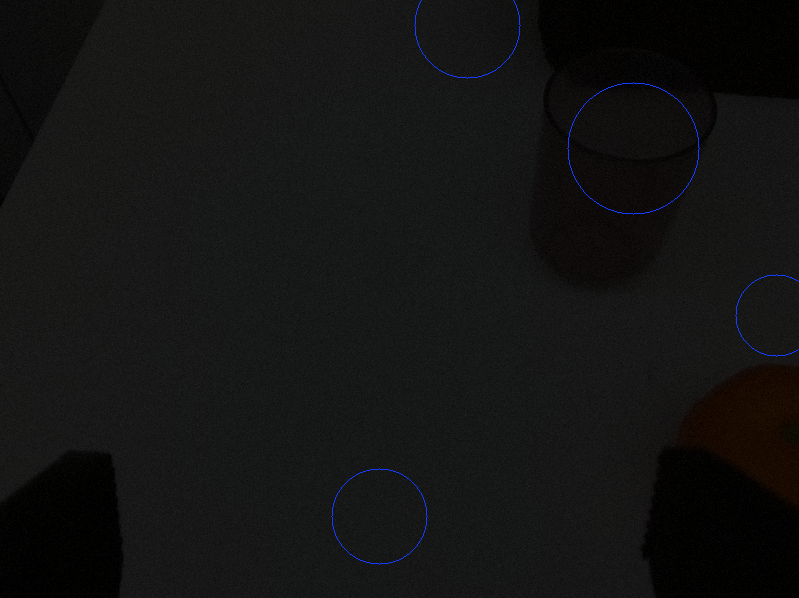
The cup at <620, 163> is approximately 6.0 cm in width.
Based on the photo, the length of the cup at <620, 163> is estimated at 10.4 cm.
